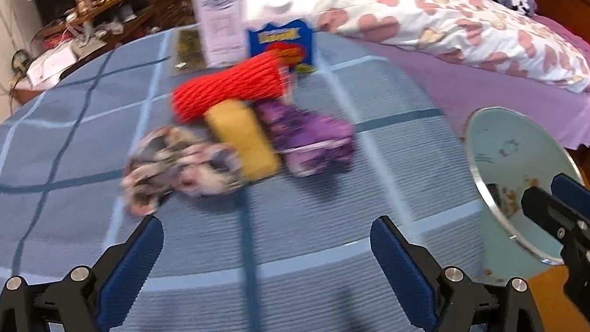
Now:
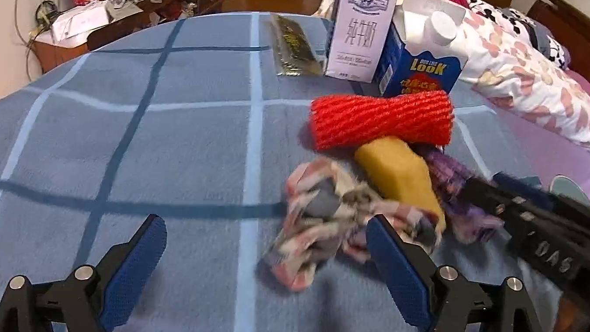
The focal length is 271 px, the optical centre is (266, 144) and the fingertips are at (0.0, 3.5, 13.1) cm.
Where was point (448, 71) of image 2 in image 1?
[302, 33]
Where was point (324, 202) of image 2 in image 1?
[149, 151]
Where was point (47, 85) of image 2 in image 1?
[17, 118]
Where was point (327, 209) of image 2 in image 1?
[150, 155]
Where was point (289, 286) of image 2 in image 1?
[130, 211]
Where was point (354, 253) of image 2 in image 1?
[182, 187]
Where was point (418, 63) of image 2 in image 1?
[265, 36]
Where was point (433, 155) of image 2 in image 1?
[264, 106]
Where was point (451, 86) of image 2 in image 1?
[310, 45]
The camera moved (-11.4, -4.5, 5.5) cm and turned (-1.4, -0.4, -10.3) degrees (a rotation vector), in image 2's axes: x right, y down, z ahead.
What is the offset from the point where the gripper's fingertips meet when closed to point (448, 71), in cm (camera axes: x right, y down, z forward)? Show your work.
Match in image 1: (302, 33)
Lens distortion: too large to triangulate
Estimated depth: about 20.9 cm
Right of the camera: about 17.4 cm
Down from the camera: about -7.0 cm
From the fingertips = (right, down, depth) - fingertips = (17.4, -7.0, 20.9) - (0.0, 3.5, 13.1) = (17.4, -10.5, 7.8) cm
Between the fingers? no
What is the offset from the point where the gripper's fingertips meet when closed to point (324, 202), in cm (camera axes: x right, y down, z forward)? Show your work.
Match in image 1: (149, 151)
Lens distortion: small
Without the rotation = (149, 151) rotated by (1.4, 0.4, 10.3) degrees = (152, 124)
Shift in x = 152 - 324 = -172 px
Pixels from centre = 152 - 266 = -114 px
Depth = (focal length * move right - pixels from centre * move ahead) / shift = (271 * (-11.4) - (-114) * 5.5) / (-172) = (-3089.4 - (-627)) / (-172) = -2462.4 / (-172) = 14.3 cm
Right of the camera = (x - centre x) * depth / focal length = (324 - 266) * 14.3 / 271 = 3.1 cm
Down from the camera = (y - centre y) * depth / focal length = (202 - 144) * 14.3 / 271 = 3.1 cm
From the fingertips = (right, down, depth) - fingertips = (3.1, 3.1, 14.3) - (0.0, 3.5, 13.1) = (3.1, -0.4, 1.2) cm
Between the fingers? maybe
